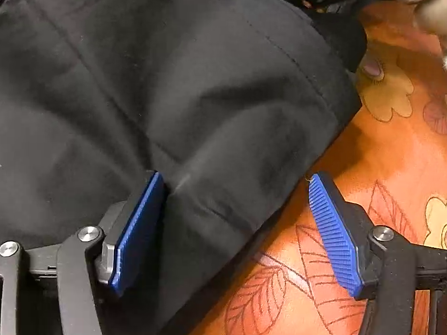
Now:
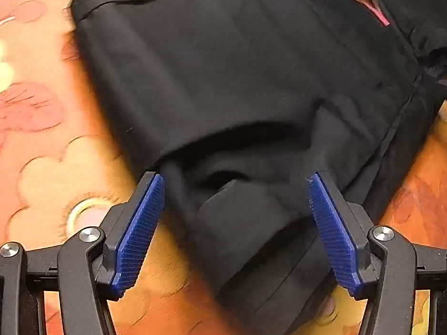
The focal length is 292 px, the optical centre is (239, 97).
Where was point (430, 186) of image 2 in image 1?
hidden
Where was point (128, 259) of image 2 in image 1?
on the gripper
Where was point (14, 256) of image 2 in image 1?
on the gripper
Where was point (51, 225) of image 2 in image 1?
out of view
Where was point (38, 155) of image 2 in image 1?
out of view
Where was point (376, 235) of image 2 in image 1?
on the gripper
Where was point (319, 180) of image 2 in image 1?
on the gripper
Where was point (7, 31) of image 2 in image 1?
out of view
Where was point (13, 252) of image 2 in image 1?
on the gripper
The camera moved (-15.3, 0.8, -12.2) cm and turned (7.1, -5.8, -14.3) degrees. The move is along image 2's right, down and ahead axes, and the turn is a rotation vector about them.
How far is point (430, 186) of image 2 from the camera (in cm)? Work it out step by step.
Same point in image 1: hidden, so can't triangulate
Depth by eye ~ 24.3 cm
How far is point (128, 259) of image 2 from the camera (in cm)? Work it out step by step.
Same point in image 1: it moves with the camera, so can't triangulate
Depth by eye ~ 6.9 cm
